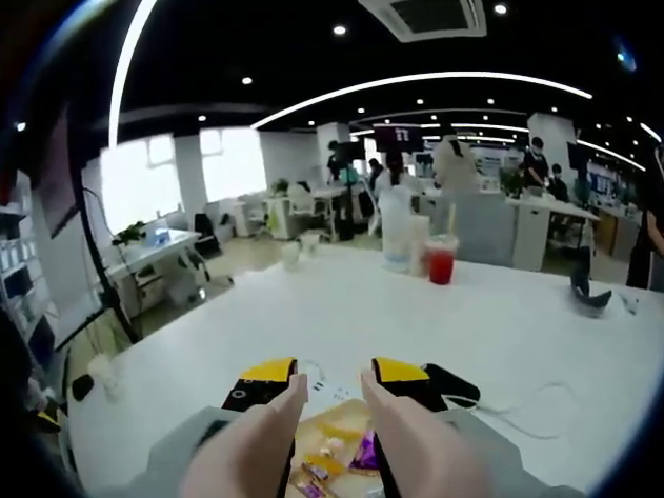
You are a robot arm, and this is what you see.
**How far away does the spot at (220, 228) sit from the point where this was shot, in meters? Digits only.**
4.369

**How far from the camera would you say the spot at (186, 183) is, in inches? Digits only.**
151.7

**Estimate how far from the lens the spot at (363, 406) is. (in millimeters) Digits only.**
247

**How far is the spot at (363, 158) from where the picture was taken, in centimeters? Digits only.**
345.1

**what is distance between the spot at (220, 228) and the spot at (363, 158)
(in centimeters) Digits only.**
324.3

